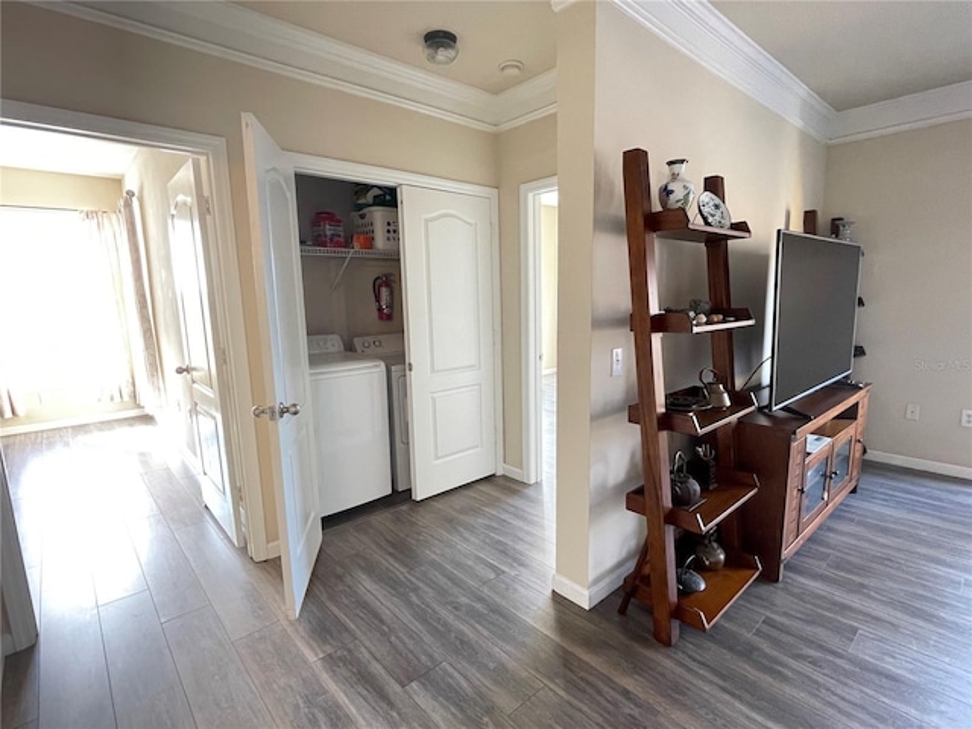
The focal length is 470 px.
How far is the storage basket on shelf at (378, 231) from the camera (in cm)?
317.2
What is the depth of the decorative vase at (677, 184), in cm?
181.3
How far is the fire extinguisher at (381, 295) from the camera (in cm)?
347.1
